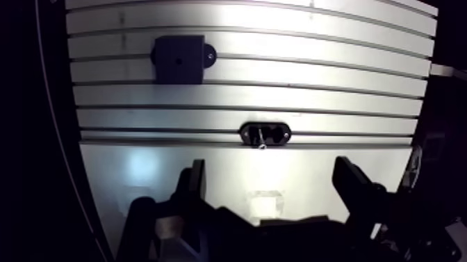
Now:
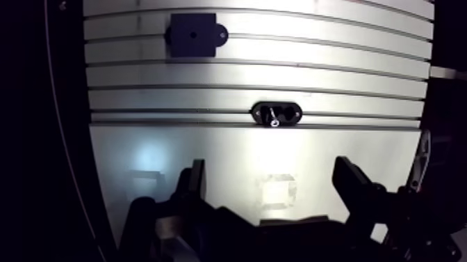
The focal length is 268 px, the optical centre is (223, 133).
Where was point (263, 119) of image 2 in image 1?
[251, 140]
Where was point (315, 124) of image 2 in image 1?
[305, 143]
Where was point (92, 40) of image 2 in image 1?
[77, 59]
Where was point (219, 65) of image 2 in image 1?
[208, 86]
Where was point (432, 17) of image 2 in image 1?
[434, 34]
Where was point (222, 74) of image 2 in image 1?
[210, 95]
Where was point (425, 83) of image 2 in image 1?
[420, 101]
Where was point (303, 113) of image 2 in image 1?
[292, 133]
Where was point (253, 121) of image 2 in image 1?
[241, 141]
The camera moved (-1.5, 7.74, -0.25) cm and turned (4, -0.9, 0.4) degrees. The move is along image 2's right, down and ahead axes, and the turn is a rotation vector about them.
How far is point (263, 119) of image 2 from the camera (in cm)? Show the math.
In image 1: (251, 140)
Lens distortion: small
Without the rotation = (251, 140) rotated by (-4, 0.9, -0.4) degrees = (256, 159)
Parallax in y = 159 - 119 = 40 px
Pixels from centre = 159 - 133 = 26 px
Depth = (focal length · move down - pixels from centre · move ahead) / parallax = (268 · 7.74 - 26 · (-0.25)) / 40 = (2074.32 - (-6.5)) / 40 = 2080.82 / 40 = 52.0 cm
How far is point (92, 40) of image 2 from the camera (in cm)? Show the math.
In image 1: (77, 59)
Lens distortion: too large to triangulate
Estimated depth ≈ 47.8 cm
